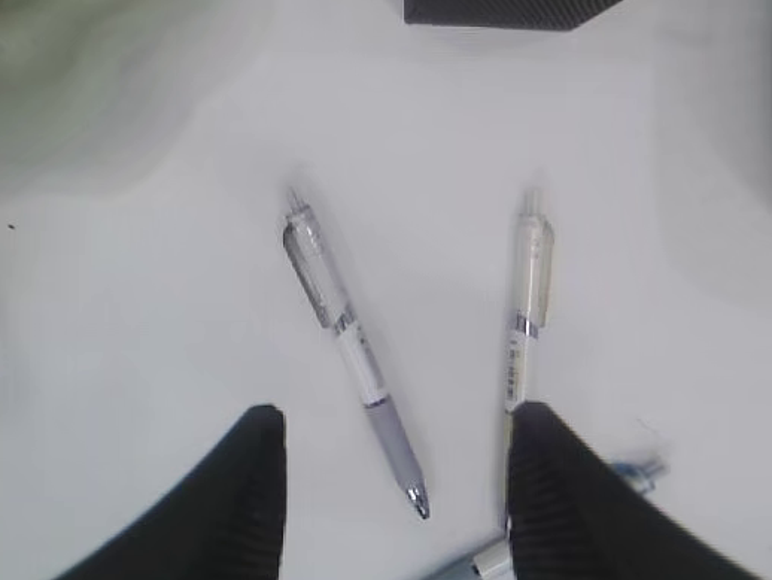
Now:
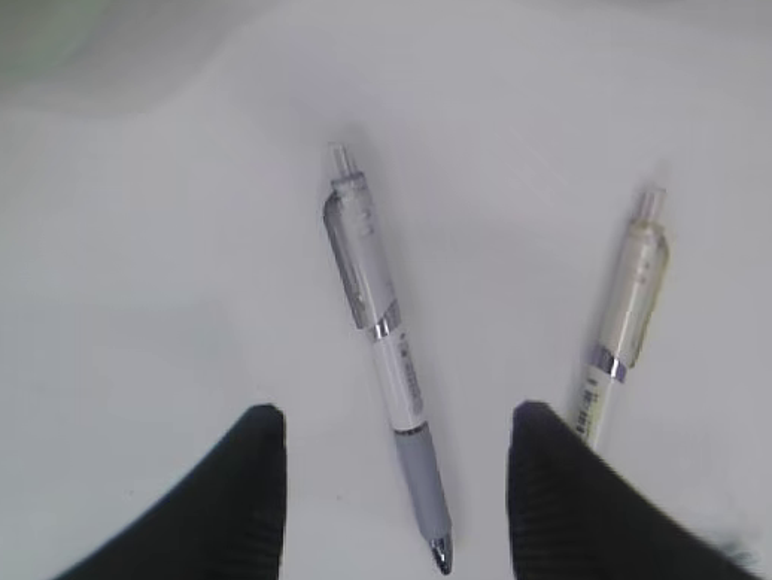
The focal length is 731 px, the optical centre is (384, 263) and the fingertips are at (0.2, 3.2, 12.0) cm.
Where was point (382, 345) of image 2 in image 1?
[344, 337]
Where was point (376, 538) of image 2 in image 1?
[363, 498]
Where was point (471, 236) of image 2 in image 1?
[402, 244]
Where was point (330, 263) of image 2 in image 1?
[293, 279]
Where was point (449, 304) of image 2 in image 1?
[393, 299]
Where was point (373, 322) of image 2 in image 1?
[334, 321]
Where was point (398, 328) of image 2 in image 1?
[355, 322]
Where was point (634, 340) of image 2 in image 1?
[539, 304]
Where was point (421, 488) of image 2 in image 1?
[393, 449]
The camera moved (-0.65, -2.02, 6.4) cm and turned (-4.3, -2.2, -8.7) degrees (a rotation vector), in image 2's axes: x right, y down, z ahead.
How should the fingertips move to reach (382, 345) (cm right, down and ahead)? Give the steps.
Match in image 1: (344, 337)
Lens distortion: small
Corrected for the turn = (344, 337) rotated by (4.3, 2.2, 8.7) degrees = (366, 277)
Shift in y = 277 − 345 = -68 px
Pixels from centre = 277 − 263 = 14 px
Depth = (focal length × move down − pixels from centre × move ahead) ÷ shift = (731 × (-2.02) − 14 × 6.4) ÷ (-68) = (-1476.62 − 89.6) ÷ (-68) = -1566.22 ÷ (-68) = 23.0 cm
Right of the camera = (x − centre x) × depth ÷ focal length = (382 − 384) × 23.0 ÷ 731 = -0.1 cm
Down from the camera = (y − centre y) × depth ÷ focal length = (345 − 263) × 23.0 ÷ 731 = 2.6 cm
From the fingertips = (right, down, depth) − fingertips = (-0.1, 2.6, 23.0) − (0.2, 3.2, 12.0) = (-0.3, -0.6, 11.0) cm
Would the fingertips close on that exact spot? no
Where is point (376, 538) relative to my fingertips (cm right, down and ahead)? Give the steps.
Match in image 1: (363, 498)
Lens distortion: small
Corrected for the turn = (363, 498) rotated by (4.3, 2.2, 8.7) degrees = (361, 435)
Shift in y = 435 − 538 = -103 px
Pixels from centre = 435 − 263 = 172 px
Depth = (focal length × move down − pixels from centre × move ahead) ÷ shift = (731 × (-2.02) − 172 × 6.4) ÷ (-103) = (-1476.62 − 1100.8) ÷ (-103) = -2577.42 ÷ (-103) = 25.0 cm
Right of the camera = (x − centre x) × depth ÷ focal length = (376 − 384) × 25.0 ÷ 731 = -0.3 cm
Down from the camera = (y − centre y) × depth ÷ focal length = (538 − 263) × 25.0 ÷ 731 = 9.4 cm
From the fingertips = (right, down, depth) − fingertips = (-0.3, 9.4, 25.0) − (0.2, 3.2, 12.0) = (-0.5, 6.2, 13.0) cm
Would the fingertips close on that exact spot? no
